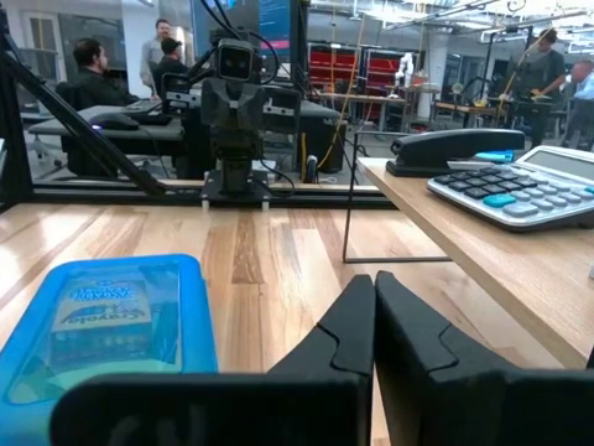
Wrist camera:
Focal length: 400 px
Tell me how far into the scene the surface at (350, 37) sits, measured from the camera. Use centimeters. Depth: 405.0 centimeters.
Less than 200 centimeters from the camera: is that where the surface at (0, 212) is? yes
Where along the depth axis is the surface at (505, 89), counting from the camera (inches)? It's 161.4 inches away.
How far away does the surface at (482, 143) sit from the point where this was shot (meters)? 0.427 meters or so.
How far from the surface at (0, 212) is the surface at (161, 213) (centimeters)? Best guess: 24.1 centimeters.
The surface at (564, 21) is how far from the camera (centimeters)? About 391.4 centimeters.
